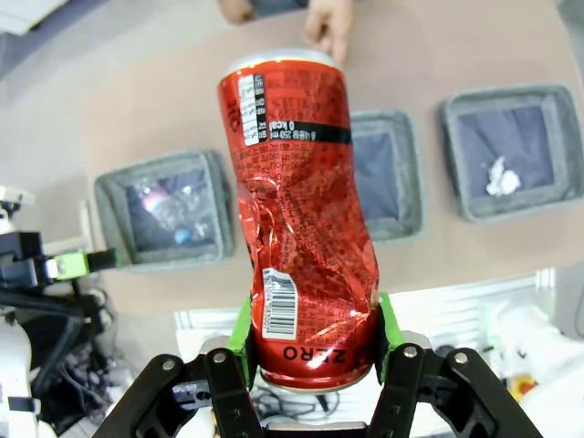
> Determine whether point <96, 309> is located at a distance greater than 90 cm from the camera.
Yep.
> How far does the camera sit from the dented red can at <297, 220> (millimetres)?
Maybe 112 mm.
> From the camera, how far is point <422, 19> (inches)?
It's 21.4 in away.
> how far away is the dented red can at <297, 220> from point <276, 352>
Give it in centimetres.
Roughly 4.8 cm.
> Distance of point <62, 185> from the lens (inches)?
Somewhere near 71.9 in.
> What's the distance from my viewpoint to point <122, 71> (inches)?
The camera is 27.1 in from point <122, 71>.
